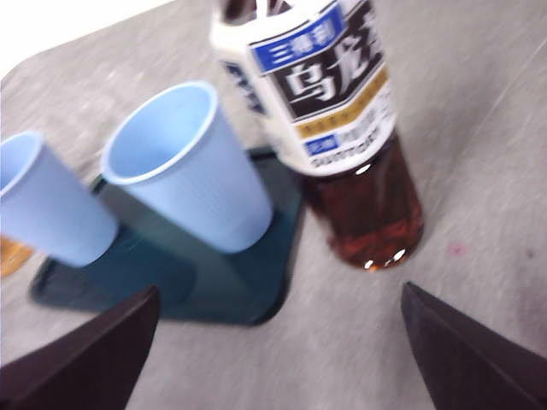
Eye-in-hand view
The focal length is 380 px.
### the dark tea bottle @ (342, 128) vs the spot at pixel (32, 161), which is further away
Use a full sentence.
Comparing the dark tea bottle @ (342, 128) with the spot at pixel (32, 161), the object at greater depth is the spot at pixel (32, 161).

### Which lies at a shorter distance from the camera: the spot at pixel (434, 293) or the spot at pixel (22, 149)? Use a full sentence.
Between the spot at pixel (434, 293) and the spot at pixel (22, 149), the one more in the foreground is the spot at pixel (434, 293).

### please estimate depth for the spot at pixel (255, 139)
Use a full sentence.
The distance from the camera to the spot at pixel (255, 139) is 14.8 in.

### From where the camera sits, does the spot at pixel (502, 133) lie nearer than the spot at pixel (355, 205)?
no

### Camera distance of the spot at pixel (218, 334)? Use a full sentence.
The spot at pixel (218, 334) has a depth from the camera of 10.4 in.

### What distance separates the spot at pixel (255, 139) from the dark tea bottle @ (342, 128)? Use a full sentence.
The dark tea bottle @ (342, 128) lies at a distance from the spot at pixel (255, 139) of about 8.9 in.

